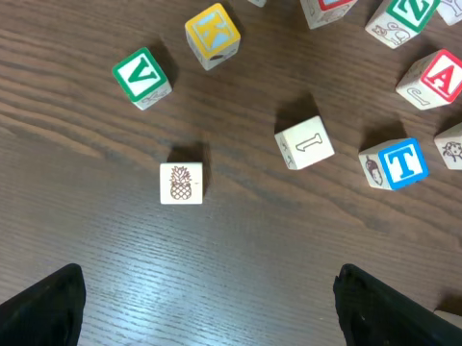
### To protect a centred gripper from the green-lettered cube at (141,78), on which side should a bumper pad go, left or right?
Left.

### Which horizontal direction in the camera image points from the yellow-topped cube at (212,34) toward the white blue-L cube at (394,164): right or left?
Right.

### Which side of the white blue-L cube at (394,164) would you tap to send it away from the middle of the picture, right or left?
Left.

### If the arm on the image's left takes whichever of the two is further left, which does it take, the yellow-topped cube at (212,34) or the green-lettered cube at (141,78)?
The green-lettered cube.

